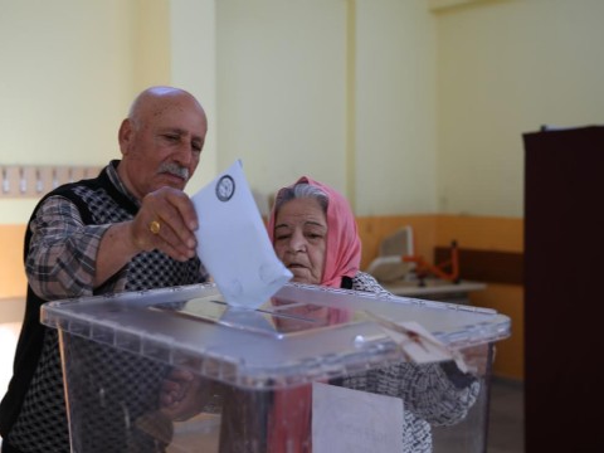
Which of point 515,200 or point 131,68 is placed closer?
point 131,68

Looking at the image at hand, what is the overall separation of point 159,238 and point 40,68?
3426 millimetres

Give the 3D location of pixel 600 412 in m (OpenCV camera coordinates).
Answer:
(1.18, 0.73, 3.34)

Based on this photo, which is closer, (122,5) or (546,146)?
(546,146)

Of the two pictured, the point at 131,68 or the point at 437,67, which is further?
the point at 437,67

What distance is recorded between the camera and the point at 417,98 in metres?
6.61

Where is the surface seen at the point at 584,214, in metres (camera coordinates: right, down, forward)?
(1.12, -0.05, 3.36)

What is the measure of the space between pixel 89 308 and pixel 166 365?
0.85 ft

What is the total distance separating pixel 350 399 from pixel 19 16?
12.3ft

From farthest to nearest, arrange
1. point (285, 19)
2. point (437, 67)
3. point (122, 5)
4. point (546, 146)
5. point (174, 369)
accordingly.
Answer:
point (437, 67) → point (285, 19) → point (122, 5) → point (546, 146) → point (174, 369)

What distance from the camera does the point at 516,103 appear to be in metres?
6.21

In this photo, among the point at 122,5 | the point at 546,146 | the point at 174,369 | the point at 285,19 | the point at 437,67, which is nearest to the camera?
the point at 174,369

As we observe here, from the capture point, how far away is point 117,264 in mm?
1375

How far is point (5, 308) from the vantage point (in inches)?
167

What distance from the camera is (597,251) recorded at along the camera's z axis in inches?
131

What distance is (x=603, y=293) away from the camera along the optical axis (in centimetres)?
330

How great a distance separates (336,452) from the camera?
3.62 feet

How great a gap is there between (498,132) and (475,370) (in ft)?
17.6

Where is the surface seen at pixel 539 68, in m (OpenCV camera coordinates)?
(1.70, -1.14, 6.06)

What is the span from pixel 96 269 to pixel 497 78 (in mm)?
5387

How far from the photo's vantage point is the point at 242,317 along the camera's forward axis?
115 centimetres

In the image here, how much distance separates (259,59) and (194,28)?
0.89m

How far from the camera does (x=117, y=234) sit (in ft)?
4.43
